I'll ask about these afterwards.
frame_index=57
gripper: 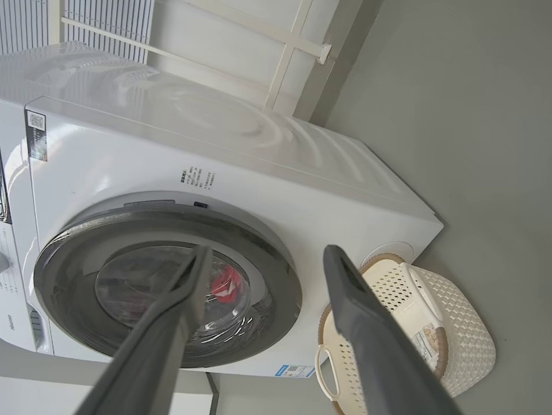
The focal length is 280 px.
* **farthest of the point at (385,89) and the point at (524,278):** point at (385,89)
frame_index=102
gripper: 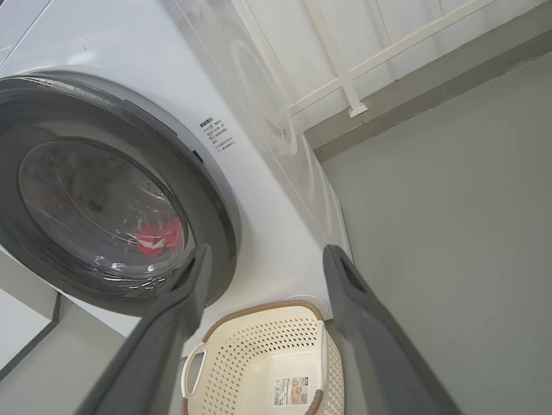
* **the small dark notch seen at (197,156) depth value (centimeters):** 37
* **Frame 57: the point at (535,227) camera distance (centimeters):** 42
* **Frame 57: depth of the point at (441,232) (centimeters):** 57
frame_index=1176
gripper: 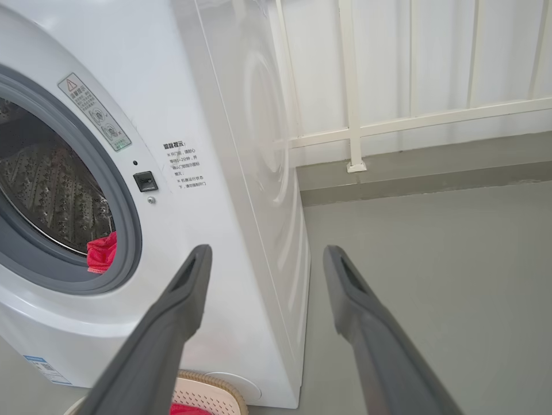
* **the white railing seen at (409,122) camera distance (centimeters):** 101
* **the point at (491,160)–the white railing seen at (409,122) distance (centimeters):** 32
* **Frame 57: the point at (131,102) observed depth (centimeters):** 45
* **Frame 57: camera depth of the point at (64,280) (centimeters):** 44
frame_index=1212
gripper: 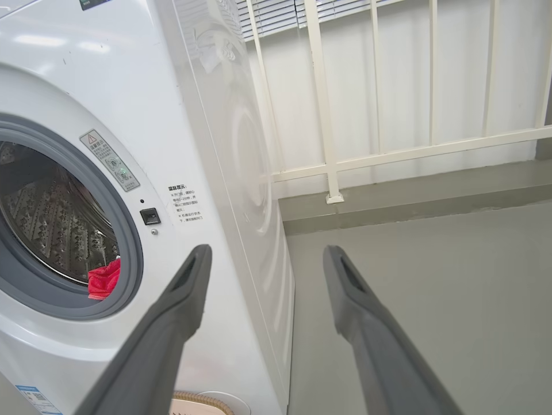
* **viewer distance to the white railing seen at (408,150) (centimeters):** 111
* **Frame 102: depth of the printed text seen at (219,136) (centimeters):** 38
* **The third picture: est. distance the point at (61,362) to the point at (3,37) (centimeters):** 59
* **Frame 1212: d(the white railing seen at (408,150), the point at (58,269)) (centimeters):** 116
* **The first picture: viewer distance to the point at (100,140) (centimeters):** 36
